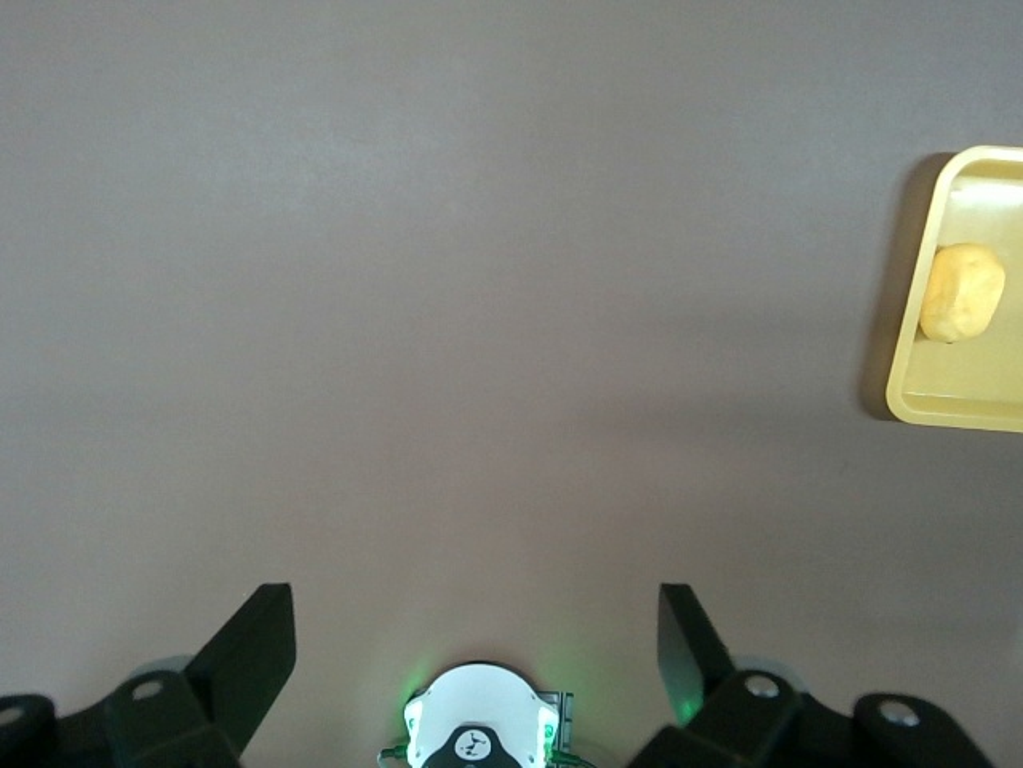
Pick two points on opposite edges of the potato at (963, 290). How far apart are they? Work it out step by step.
True size ~ 9.5 cm
Edge pixels: (950, 343), (976, 244)
Apparent size = sqrt((976 - 950)**2 + (343 - 244)**2) = 102 px
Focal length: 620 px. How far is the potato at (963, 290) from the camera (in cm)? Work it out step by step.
Depth = focal length * true size / apparent size = 620 * 9.5 / 102 = 57.7 cm
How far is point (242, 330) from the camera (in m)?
0.648
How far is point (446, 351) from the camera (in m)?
0.642
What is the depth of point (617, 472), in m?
0.666
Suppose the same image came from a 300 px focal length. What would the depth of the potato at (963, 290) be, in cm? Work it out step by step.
Depth = focal length * true size / apparent size = 300 * 9.5 / 102 = 27.9 cm
